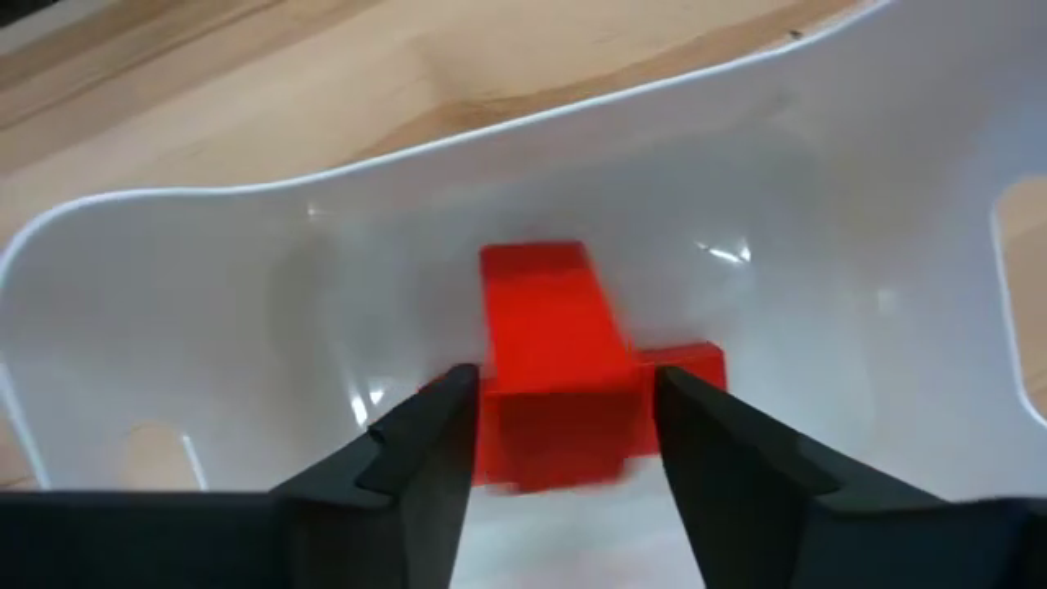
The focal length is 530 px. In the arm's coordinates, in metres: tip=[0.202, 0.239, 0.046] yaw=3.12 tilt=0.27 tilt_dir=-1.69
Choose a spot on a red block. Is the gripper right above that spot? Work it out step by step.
Red block: pixel (548, 354)
Going straight down, the gripper lands at: (576, 392)
Offset right in the picture ≈ -0.006 m
Offset up in the picture ≈ 0.008 m
Picture right, in the arm's axes = (cos(yaw), sin(yaw)) = (cos(3.12), sin(3.12)) = (-1.000, 0.022)
Picture up, in the arm's axes = (-sin(yaw), cos(yaw)) = (-0.022, -1.000)
Move = offset right * picture right + offset up * picture up = -0.006 * (-1.000, 0.022) + 0.008 * (-0.022, -1.000) = (0.006, -0.008) m
Goal = tip + move = (0.202, 0.239) + (0.006, -0.008) = (0.208, 0.231) m
Distance to move = sqrt(0.006^2 + (-0.008)^2) = 0.010 m
Lined up (within 0.02 m)? 0.010 < 0.02, so yes
